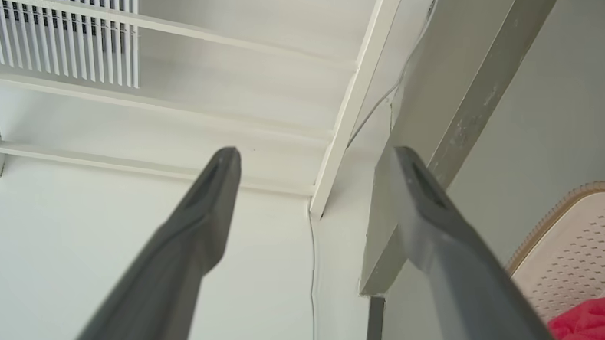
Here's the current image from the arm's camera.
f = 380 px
How far is the point at (290, 227) from where the picture was taken?
[A] 569mm
[B] 1085mm
B
Please report the distance between the lens and the point at (308, 82).
[A] 549mm
[B] 1093mm
[C] 4335mm
[D] 2176mm
B
I need to know which is nearer the camera, the point at (399, 122) or the point at (524, 176).
[A] the point at (399, 122)
[B] the point at (524, 176)
B
Depth of the point at (374, 259) from the viewer?
[A] 1049mm
[B] 729mm
A
How much distance separates the camera from the point at (279, 86)?
[A] 1098mm
[B] 530mm
A
The point at (108, 167) is less than 500mm from camera, true?
[A] Yes
[B] No
B
